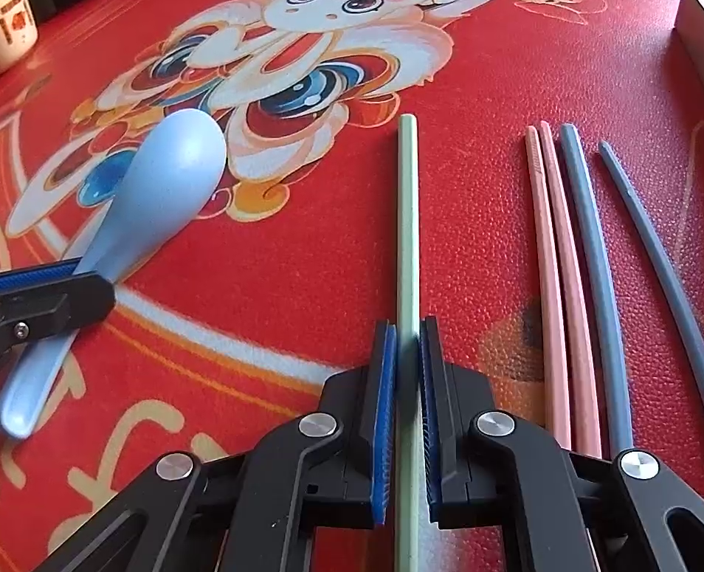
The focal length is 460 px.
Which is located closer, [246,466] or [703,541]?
[703,541]

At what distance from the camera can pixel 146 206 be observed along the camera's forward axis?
0.151m

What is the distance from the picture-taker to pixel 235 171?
0.185 m

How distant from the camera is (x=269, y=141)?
193 mm

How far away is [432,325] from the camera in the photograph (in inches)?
4.54

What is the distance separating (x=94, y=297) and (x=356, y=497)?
0.397ft

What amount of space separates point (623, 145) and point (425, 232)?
9.7 cm

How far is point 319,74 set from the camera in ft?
0.708

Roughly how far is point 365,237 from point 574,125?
0.344 feet

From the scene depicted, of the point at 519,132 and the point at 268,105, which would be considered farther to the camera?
the point at 268,105

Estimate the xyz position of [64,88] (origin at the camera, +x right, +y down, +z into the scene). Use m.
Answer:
(-0.225, -0.139, 0.274)

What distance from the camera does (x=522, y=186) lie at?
0.157 metres

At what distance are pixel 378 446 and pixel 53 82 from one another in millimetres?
376

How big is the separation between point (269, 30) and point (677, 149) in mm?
245

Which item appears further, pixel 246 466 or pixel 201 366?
pixel 201 366

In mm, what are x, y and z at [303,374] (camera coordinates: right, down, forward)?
(-15, 26, 133)

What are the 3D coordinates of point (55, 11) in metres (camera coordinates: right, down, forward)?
(-0.401, -0.331, 0.418)

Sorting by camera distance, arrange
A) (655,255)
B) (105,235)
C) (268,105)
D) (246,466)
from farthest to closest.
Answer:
1. (268,105)
2. (105,235)
3. (655,255)
4. (246,466)

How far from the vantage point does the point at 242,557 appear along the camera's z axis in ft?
0.180

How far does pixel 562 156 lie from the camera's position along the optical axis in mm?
160

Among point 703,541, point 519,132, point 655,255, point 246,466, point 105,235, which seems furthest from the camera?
point 519,132

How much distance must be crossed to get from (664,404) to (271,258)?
5.34 inches

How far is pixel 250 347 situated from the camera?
0.141 m
